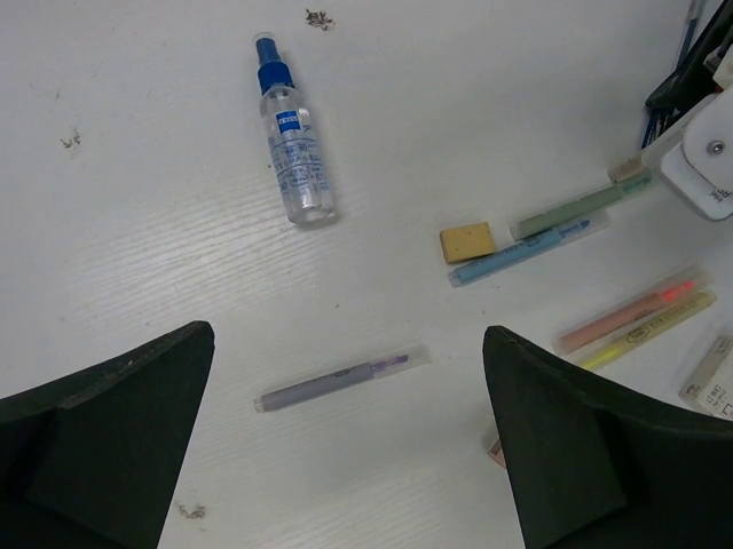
Q: Which way should the end effector shift to line up with the grey pen at (x=395, y=363), left or right?
A: Right
Q: Tell me if the light blue pen at (x=566, y=233) is further right than the fingers. Reply YES or NO.
A: YES
Q: distance gripper fingertips→the tan cube, in cm?
A: 17.5 centimetres
Q: Would the gripper still be short of the light blue pen at (x=566, y=233) after advancing 8 centimetres in the direction it points? Reply YES or NO.
A: YES
